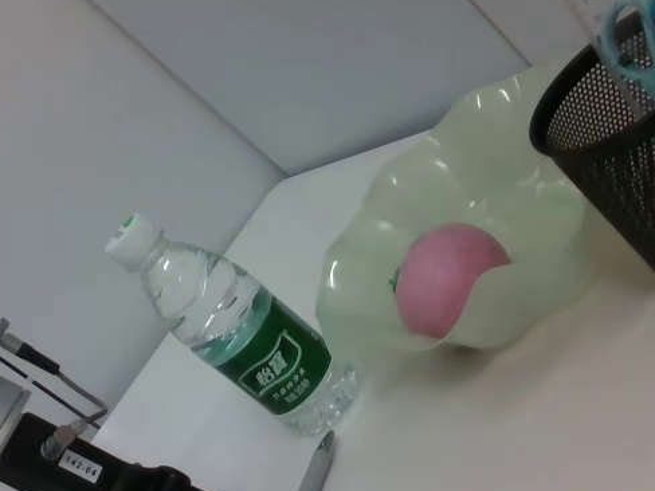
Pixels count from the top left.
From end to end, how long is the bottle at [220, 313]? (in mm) 179
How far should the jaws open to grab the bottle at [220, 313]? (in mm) 57
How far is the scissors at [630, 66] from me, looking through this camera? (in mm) 327
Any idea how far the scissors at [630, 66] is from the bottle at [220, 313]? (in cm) 25.0
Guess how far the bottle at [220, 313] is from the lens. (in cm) 48.1
